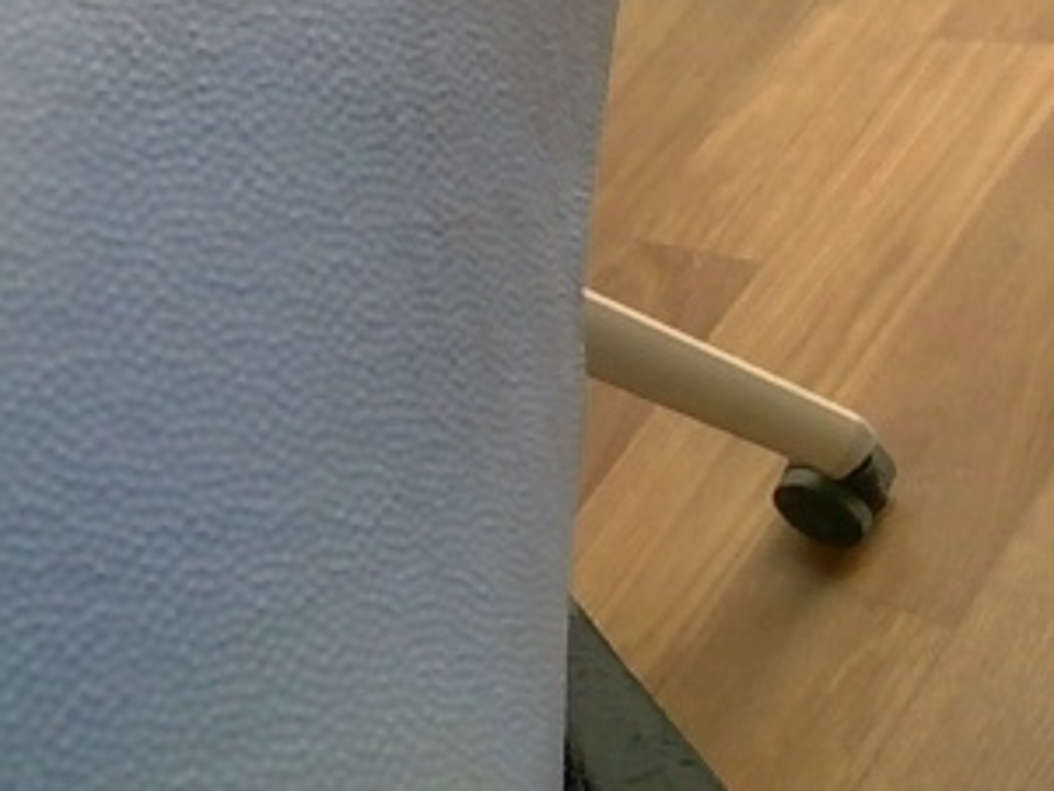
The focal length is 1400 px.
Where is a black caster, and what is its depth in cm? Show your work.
Location: (835, 509)
Endpoints: (781, 515), (887, 493)
Apparent span = √((887 − 781)² + (515 − 493)²) = 108 px
Physical span ≈ 5.3 cm
Depth = focal length × physical span ÷ apparent span = 1400 × 5.3 ÷ 108 = 68.7 cm
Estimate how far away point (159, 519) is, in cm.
6.0
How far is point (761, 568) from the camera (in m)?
0.731
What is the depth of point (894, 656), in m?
0.660
